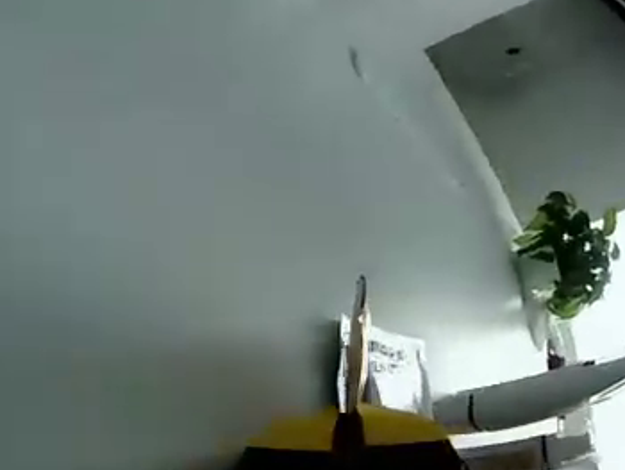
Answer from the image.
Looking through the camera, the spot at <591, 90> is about 2236 mm away.
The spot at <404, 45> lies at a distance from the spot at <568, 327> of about 2127 mm.
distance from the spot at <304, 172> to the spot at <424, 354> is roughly 163 mm
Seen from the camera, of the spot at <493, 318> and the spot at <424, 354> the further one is the spot at <493, 318>.
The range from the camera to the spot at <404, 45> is 710 mm.
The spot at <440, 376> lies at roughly 283 mm from the camera.
